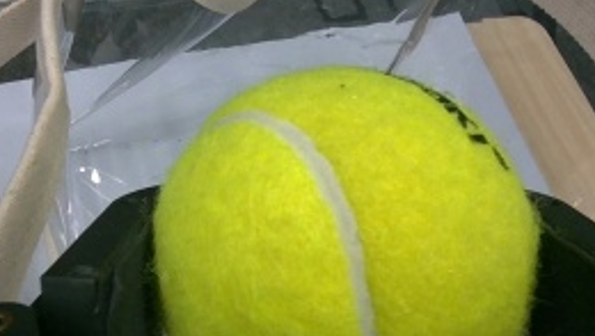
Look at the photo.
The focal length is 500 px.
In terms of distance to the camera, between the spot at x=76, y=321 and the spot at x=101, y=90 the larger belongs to the spot at x=101, y=90.
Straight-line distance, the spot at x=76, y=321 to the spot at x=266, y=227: 2.9 centimetres.
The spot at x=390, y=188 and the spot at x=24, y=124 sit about 32.2 centimetres from each other.
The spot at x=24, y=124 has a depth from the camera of 32.4 centimetres.
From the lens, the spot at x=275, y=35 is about 38.3 centimetres away.
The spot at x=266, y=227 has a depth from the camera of 6.6 centimetres.
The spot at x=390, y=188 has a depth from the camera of 6.6 centimetres.
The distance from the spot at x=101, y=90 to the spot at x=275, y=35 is 13.3 centimetres.
